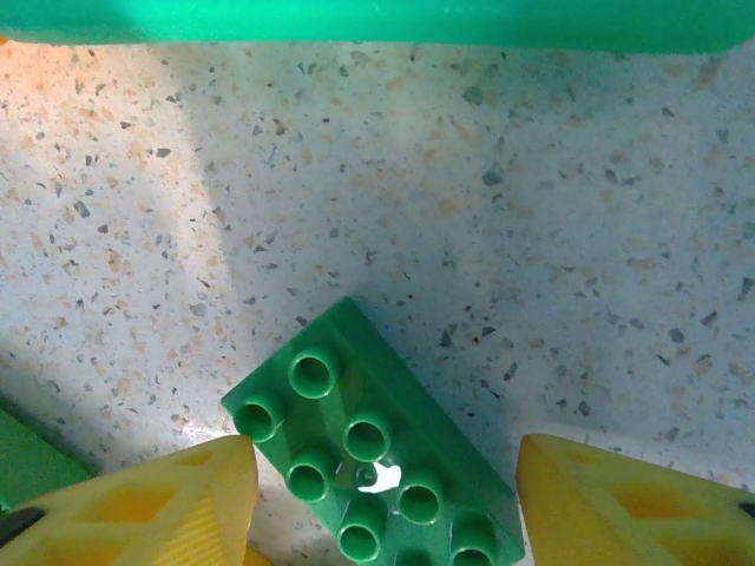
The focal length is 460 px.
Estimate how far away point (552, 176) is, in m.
0.095
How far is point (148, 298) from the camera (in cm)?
11.9
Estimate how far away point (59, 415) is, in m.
0.132
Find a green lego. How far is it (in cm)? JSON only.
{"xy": [362, 445], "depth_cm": 8.7}
